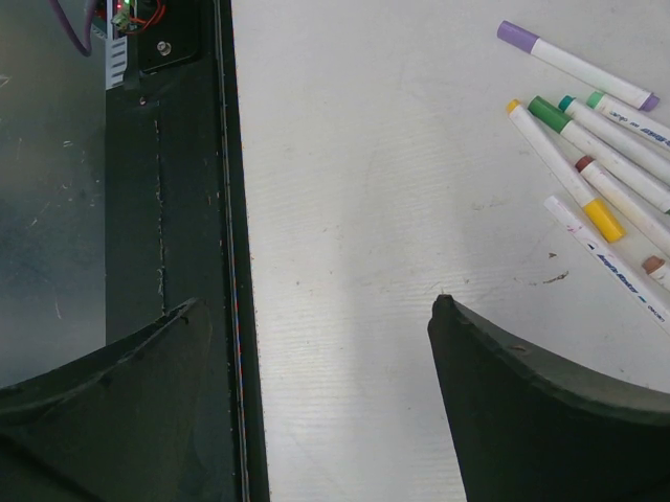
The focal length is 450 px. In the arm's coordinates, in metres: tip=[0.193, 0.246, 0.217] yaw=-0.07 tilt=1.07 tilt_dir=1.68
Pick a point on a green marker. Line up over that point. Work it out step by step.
Green marker: pixel (634, 120)
Going straight down, the gripper lands at: (406, 319)
Error right in the image ≈ 0.160 m
Error up in the image ≈ 0.132 m
Image right, in the arm's axes = (cos(yaw), sin(yaw)) = (cos(-0.07), sin(-0.07)) = (0.998, -0.070)
Image up, in the arm's axes = (-sin(yaw), cos(yaw)) = (0.070, 0.998)
Move = error right · image right + error up · image up = 0.160 · (0.998, -0.070) + 0.132 · (0.070, 0.998) = (0.169, 0.121) m
Target = tip + move = (0.193, 0.246) + (0.169, 0.121) = (0.362, 0.367) m
Distance to move = √(0.169² + 0.121²) = 0.208 m
Lined up before moving (within 0.02 m)? 0.208 ≥ 0.02, so no
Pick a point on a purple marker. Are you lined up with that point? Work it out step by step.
Purple marker: pixel (515, 36)
Going straight down, the gripper lands at: (406, 319)
Error right in the image ≈ 0.089 m
Error up in the image ≈ 0.211 m
Image right, in the arm's axes = (cos(yaw), sin(yaw)) = (cos(-0.07), sin(-0.07)) = (0.998, -0.070)
Image up, in the arm's axes = (-sin(yaw), cos(yaw)) = (0.070, 0.998)
Move = error right · image right + error up · image up = 0.089 · (0.998, -0.070) + 0.211 · (0.070, 0.998) = (0.104, 0.204) m
Target = tip + move = (0.193, 0.246) + (0.104, 0.204) = (0.297, 0.450) m
Distance to move = √(0.104² + 0.204²) = 0.229 m
Lined up (within 0.02 m)? 0.229 ≥ 0.02, so no
